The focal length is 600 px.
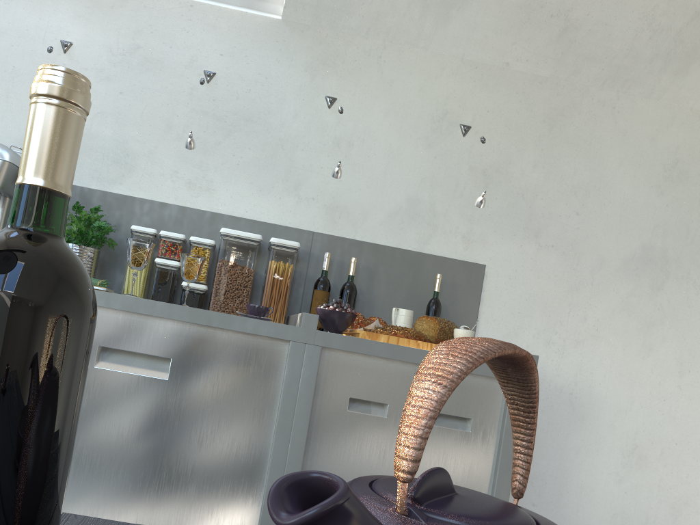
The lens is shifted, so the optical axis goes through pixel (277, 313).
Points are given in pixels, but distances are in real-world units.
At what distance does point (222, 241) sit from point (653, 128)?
6.62ft

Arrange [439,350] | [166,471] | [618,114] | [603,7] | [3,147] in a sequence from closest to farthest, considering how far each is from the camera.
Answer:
[439,350]
[166,471]
[3,147]
[603,7]
[618,114]

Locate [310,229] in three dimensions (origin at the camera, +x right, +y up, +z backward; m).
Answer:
(0.15, 0.36, -2.56)

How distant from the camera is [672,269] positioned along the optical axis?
106 inches

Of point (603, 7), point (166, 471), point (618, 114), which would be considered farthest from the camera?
point (618, 114)

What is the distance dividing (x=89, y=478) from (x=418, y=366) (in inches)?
45.2

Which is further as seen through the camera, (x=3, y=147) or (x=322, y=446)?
(x=3, y=147)

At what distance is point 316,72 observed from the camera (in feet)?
8.48

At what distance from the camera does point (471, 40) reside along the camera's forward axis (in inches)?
102

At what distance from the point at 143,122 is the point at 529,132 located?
169cm

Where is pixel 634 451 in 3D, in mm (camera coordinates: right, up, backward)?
(1578, -611, -2646)

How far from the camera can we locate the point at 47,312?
335 mm

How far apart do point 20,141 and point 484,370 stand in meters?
2.03

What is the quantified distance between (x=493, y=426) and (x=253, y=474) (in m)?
0.83

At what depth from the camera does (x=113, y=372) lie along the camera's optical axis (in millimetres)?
1949

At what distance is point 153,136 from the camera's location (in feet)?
8.28

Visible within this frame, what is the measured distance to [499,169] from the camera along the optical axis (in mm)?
2637

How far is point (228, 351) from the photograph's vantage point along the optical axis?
6.49 ft

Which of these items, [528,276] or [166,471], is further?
[528,276]

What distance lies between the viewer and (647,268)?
2674 mm

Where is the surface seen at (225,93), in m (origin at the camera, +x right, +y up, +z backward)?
(-0.20, 0.94, -2.55)

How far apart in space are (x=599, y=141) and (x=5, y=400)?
2959 mm
